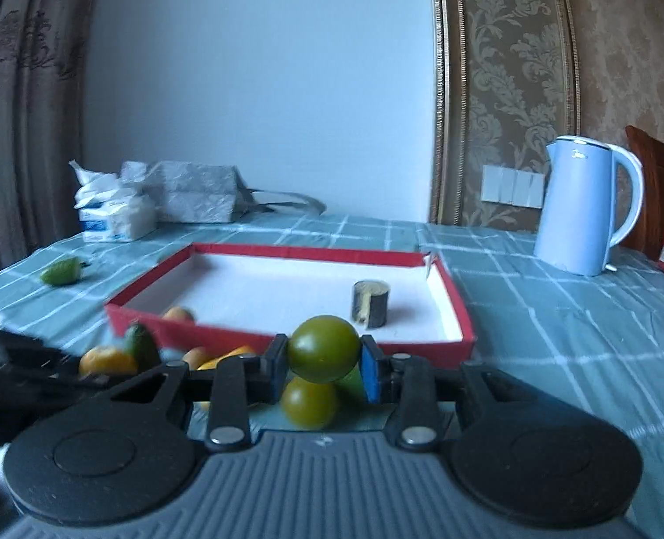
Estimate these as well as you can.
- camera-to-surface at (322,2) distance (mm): 667
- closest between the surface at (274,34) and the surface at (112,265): surface at (112,265)
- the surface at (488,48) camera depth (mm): 609
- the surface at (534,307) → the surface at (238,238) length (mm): 476
